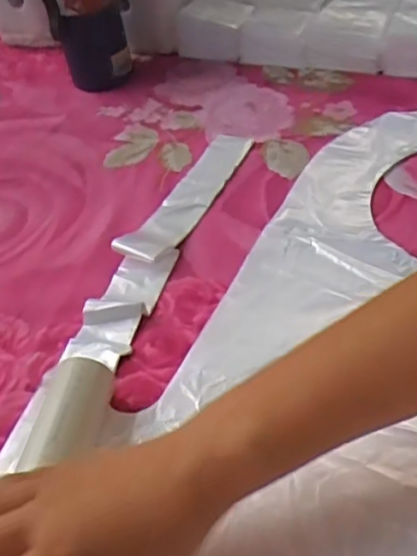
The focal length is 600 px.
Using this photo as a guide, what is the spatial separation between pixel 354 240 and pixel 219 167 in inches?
6.54

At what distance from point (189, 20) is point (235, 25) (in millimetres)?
55

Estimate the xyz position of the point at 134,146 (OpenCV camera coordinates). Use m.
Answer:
(-0.077, -0.138, 0.626)

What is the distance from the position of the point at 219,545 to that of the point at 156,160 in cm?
38.3

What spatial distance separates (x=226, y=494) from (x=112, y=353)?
0.17 meters

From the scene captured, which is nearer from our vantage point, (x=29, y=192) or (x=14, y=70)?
(x=29, y=192)

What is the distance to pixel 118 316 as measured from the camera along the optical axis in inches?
17.87

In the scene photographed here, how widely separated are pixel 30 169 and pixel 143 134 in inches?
4.86

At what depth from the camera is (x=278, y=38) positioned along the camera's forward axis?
67.5 centimetres

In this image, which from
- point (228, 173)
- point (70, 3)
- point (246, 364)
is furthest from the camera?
point (70, 3)

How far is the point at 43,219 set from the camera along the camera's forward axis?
0.56 m

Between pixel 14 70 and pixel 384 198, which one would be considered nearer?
pixel 384 198

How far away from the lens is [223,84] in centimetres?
67.7

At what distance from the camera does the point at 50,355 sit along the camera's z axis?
0.45 metres

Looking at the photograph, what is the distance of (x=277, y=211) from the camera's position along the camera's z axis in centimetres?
52.6

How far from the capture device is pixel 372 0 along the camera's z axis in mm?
676

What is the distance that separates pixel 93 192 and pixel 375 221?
10.51 inches

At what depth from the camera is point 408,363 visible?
0.28m

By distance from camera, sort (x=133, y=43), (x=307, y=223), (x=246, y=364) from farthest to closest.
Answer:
(x=133, y=43)
(x=307, y=223)
(x=246, y=364)

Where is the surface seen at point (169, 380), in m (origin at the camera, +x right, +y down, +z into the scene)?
(-0.027, 0.071, 0.420)

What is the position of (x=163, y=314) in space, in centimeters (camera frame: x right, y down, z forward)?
(-3.4, 2.8, 46.2)

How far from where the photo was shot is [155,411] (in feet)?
1.31

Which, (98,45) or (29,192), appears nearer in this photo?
(29,192)
